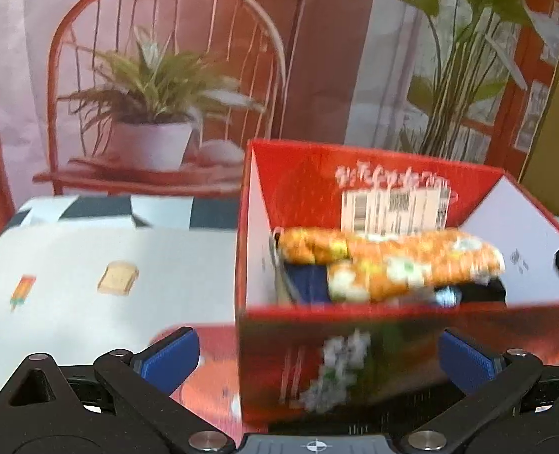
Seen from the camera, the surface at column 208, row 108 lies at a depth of 0.572 m.
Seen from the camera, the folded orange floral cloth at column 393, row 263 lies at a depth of 0.294 m.
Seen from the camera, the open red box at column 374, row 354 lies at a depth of 0.205 m.
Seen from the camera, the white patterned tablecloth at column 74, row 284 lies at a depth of 0.353 m.
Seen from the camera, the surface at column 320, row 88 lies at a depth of 0.566 m.
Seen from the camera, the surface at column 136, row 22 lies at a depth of 0.477 m.
